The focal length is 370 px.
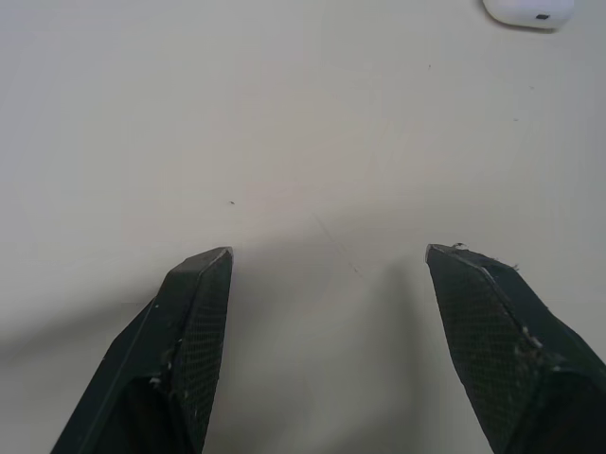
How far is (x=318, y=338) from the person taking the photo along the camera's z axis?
102mm

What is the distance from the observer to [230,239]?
0.355 feet

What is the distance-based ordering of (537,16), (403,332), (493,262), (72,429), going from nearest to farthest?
(72,429)
(493,262)
(403,332)
(537,16)

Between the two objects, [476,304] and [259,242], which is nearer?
[476,304]

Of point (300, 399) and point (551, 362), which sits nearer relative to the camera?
point (551, 362)

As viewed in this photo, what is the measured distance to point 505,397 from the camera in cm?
6.5

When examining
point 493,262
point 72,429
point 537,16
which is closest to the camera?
point 72,429

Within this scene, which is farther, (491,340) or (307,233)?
(307,233)

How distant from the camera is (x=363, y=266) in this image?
114 millimetres

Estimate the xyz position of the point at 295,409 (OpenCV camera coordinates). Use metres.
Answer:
(-0.002, 0.046, 0.092)

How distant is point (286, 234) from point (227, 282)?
2.4cm

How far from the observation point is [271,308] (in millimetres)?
102

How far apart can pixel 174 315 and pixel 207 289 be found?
0.041 feet

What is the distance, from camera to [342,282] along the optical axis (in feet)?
0.363

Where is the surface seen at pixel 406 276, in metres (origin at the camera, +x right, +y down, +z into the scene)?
(0.032, 0.016, 0.115)

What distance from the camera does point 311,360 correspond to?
9.8 centimetres

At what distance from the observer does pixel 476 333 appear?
2.91 inches

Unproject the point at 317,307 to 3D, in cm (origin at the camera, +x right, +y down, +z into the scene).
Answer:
(0.4, 2.3, 10.6)

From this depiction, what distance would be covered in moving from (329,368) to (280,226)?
1.70 inches

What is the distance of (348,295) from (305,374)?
0.026 meters

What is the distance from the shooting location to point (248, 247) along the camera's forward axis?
0.109 meters

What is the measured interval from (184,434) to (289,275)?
0.052 meters
